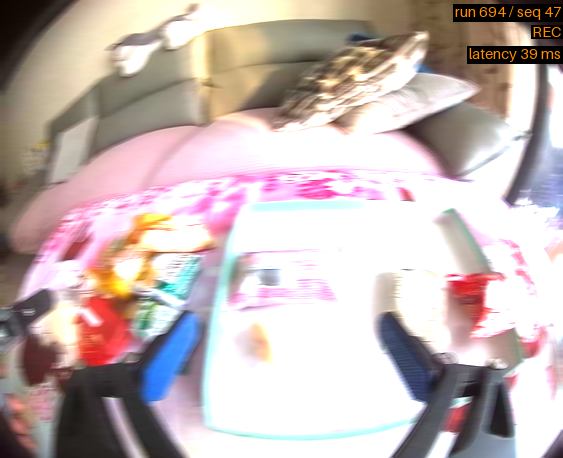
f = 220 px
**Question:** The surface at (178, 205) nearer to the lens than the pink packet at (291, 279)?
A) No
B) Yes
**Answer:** A

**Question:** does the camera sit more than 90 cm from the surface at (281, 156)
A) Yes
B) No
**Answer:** B

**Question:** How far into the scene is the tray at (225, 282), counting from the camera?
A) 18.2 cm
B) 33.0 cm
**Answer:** A

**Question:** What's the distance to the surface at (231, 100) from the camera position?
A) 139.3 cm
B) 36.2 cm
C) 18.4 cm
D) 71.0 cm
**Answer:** D

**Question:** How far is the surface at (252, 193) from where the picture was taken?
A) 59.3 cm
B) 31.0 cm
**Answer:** B

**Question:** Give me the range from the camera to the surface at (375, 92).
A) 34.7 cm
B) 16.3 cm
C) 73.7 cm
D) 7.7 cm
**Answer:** A

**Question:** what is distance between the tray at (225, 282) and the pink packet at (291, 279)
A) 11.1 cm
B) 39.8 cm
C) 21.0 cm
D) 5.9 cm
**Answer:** D

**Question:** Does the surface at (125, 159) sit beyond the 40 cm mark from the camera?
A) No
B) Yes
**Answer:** B

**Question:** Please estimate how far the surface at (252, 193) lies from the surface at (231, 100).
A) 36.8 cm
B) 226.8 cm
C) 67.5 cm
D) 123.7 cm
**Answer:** C

